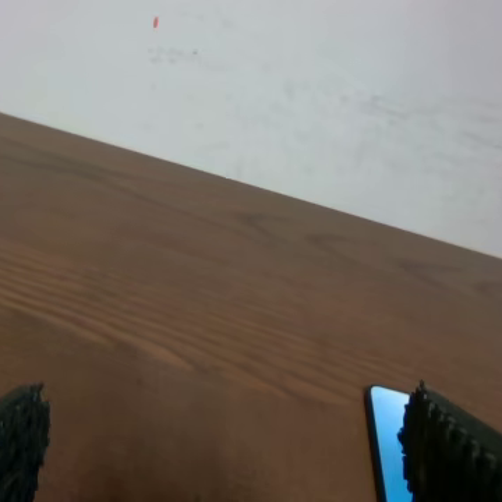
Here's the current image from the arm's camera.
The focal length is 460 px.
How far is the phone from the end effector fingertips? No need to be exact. approx. 274 mm
